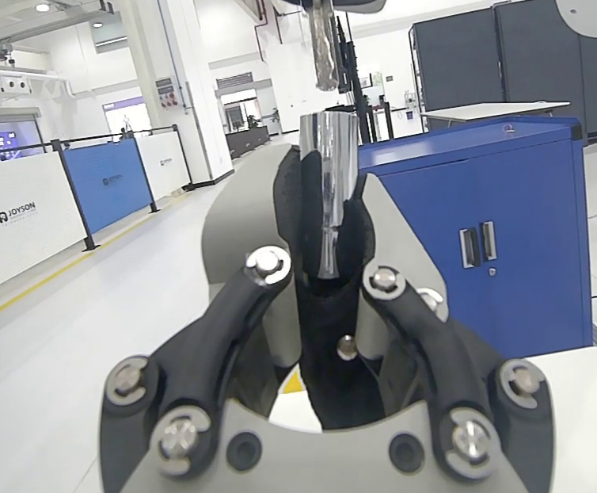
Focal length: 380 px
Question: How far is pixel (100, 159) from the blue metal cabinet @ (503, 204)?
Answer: 4.49 meters.

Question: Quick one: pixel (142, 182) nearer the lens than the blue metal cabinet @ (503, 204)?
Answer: No.

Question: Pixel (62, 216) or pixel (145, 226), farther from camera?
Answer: Pixel (145, 226).

